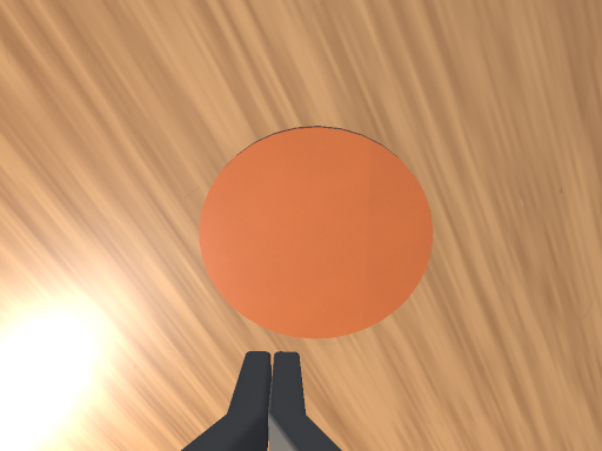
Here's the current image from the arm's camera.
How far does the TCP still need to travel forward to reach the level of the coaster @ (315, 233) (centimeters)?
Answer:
5.7 cm
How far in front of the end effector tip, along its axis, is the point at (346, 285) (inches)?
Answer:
2.2 in
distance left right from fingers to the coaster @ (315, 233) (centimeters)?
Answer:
right 1.5 cm
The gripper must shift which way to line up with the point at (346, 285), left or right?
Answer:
right
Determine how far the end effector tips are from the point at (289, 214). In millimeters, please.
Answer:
67 mm
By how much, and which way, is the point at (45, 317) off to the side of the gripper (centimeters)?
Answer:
left 12.2 cm
